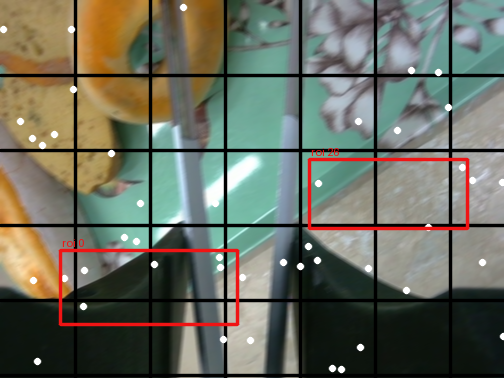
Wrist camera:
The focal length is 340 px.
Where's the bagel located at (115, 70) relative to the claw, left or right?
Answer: Left
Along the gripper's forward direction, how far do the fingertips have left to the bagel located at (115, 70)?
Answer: 8.0 centimetres
